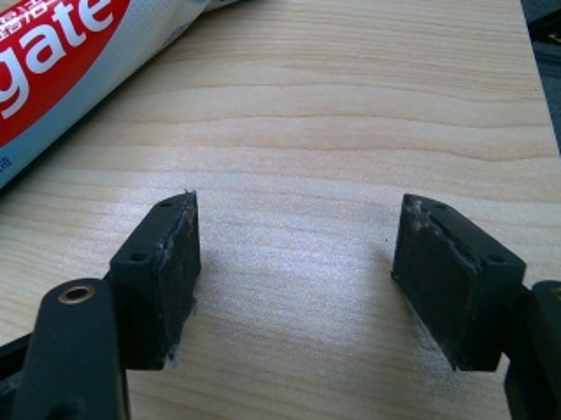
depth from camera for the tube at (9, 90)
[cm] about 9.5 centimetres
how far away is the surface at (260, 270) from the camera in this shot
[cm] about 10.8 centimetres
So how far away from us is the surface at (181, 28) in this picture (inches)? about 5.6 inches
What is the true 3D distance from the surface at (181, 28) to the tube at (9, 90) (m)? about 0.069 metres
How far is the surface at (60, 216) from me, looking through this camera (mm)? about 114 millimetres
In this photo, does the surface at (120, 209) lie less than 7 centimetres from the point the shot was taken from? no
